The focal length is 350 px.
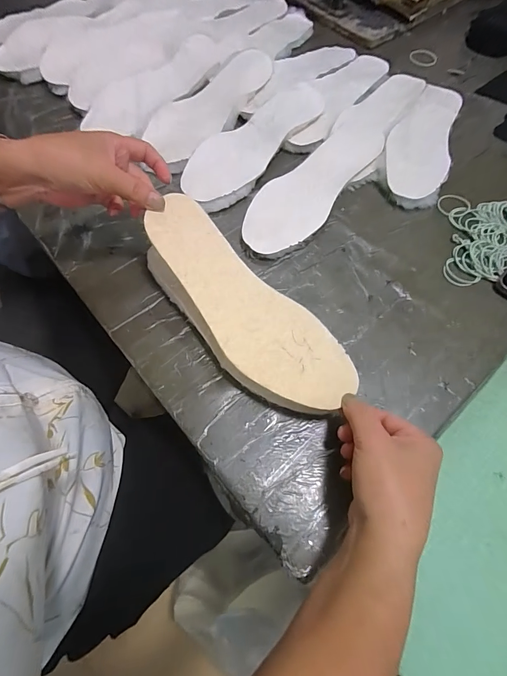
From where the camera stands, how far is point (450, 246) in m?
0.437

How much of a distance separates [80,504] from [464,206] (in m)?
0.567

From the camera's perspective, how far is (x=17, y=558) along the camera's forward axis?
0.584ft

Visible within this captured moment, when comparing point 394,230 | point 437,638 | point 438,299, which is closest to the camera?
point 437,638

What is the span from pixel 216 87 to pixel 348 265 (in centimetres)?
36.1

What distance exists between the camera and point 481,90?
23.15 inches

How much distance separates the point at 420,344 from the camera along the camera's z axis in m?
0.375

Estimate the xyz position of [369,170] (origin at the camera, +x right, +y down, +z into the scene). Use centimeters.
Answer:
(16.0, -23.0, 47.8)

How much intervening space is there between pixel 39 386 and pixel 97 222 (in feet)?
0.704

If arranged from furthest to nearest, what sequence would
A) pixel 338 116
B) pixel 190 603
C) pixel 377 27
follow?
1. pixel 190 603
2. pixel 377 27
3. pixel 338 116

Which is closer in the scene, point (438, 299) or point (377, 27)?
point (438, 299)

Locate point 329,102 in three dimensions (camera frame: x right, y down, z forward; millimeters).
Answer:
(114, -354, 521)

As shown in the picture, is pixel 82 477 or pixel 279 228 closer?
pixel 82 477

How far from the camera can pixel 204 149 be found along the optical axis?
47.2cm

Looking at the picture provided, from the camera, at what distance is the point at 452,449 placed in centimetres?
38.1

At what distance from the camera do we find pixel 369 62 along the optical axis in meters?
0.589

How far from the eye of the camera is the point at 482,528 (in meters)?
0.351

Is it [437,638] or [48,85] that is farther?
[48,85]

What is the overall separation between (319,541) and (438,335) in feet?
0.797

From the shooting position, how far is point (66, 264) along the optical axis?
0.406 meters

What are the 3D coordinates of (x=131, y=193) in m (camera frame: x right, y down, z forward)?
(-0.116, -0.138, 0.331)

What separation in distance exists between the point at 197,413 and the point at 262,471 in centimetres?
8.1

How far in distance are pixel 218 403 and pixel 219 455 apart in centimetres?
4.9
